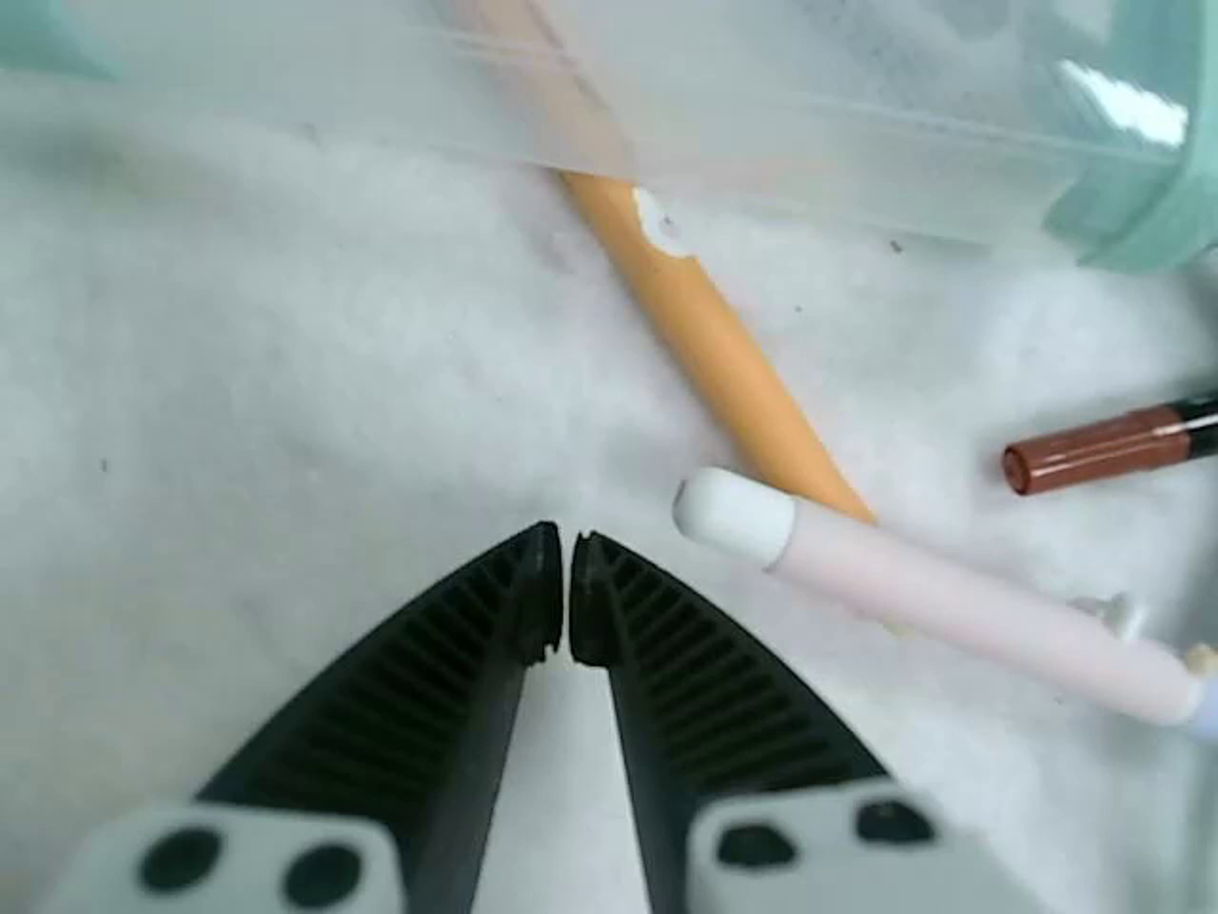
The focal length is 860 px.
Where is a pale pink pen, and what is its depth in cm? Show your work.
Location: (805, 543)
Edge pixels: (939, 638), (967, 568)
Size in pixels = √((967 - 939)² + (638 - 568)²) = 75 px
Real size ≈ 1.3 cm
Distance = focal length × real size / size in pixels = 860 × 1.3 / 75 = 14.9 cm
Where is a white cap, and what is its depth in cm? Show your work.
Location: (729, 513)
Edge pixels: (678, 493), (790, 536)
Size in pixels = √((790 - 678)² + (536 - 493)²) = 120 px
Real size ≈ 2.0 cm
Distance = focal length × real size / size in pixels = 860 × 2.0 / 120 = 14.3 cm
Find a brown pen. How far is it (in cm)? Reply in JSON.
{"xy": [1173, 433], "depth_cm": 15.4}
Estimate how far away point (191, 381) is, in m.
0.160
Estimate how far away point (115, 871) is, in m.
0.069
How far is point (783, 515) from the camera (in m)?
0.142
